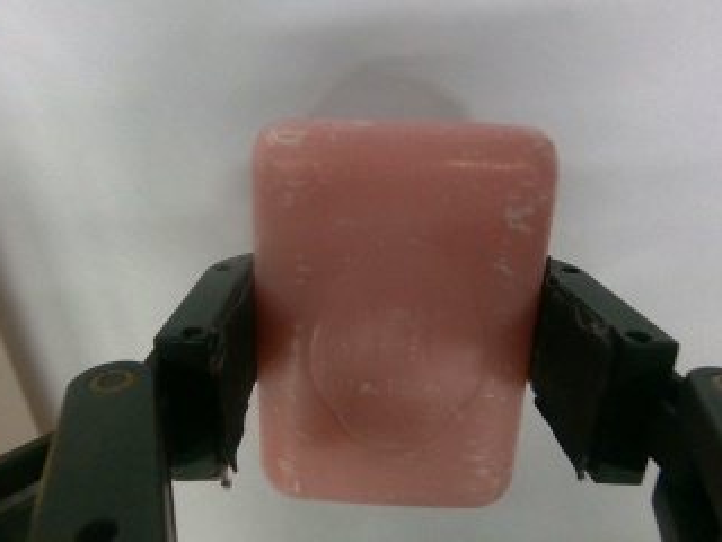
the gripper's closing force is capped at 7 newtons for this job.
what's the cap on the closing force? the closing force is capped at 7 newtons.
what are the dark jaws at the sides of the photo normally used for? gripping and holding objects
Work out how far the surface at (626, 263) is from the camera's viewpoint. Roughly 13.0 centimeters from the viewpoint.
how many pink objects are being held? there is one pink object being held.
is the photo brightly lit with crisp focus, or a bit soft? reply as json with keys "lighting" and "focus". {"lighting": "dim and even", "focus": "a bit soft"}
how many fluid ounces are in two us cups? 16 fluid ounces
